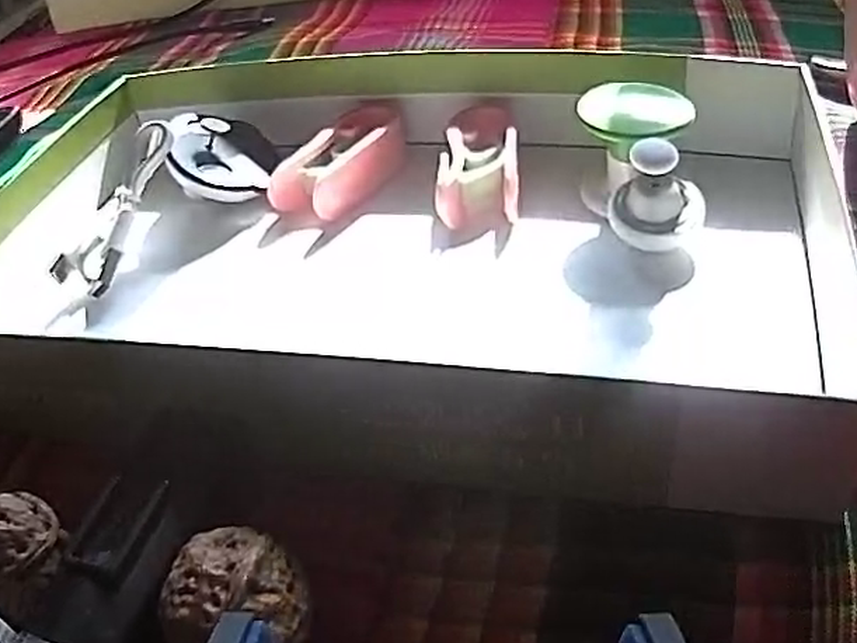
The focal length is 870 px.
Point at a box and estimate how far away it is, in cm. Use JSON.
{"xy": [511, 378], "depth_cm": 15.6}
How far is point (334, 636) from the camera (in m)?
0.164
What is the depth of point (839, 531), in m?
0.163
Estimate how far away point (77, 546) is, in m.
0.160
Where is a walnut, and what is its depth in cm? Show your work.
Position in the image: (230, 567)
Opposite edges: (160, 597), (306, 586)
Apparent span = sqrt((306 - 160)^2 + (597 - 586)^2) = 146 px
Real span: about 2.7 cm
Depth = focal length * real span / apparent span = 870 * 2.7 / 146 = 16.1 cm
